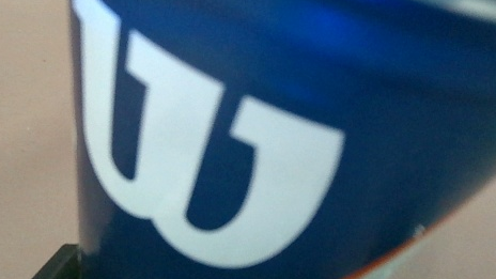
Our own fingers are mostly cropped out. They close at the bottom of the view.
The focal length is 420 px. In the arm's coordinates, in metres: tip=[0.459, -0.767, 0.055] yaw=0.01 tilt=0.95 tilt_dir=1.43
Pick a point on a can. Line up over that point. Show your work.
Can: at (242, 123)
Going straight down, the gripper lands at: (208, 272)
Error right in the picture ≈ -0.007 m (as if seen from straight overhead; perspective puts the point's pixel right of the landing spot)
Error up in the picture ≈ -0.018 m (as if seen from straight overhead; perspective puts the point's pixel above the landing spot)
Picture right, in the arm's axes = (cos(yaw), sin(yaw)) = (cos(0.01), sin(0.01)) = (1.000, 0.010)
Picture up, in the arm's axes = (-sin(yaw), cos(yaw)) = (-0.010, 1.000)
Move = error right × picture right + error up × picture up = -0.007 × (1.000, 0.010) + (-0.018) × (-0.010, 1.000) = (-0.007, -0.018) m
Target = tip + move = (0.459, -0.767) + (-0.007, -0.018) = (0.452, -0.785) m
Length of the move = √((-0.007)² + (-0.018)²) = 0.019 m
Lined up already (within 0.02 m)? 0.019 < 0.02, so yes
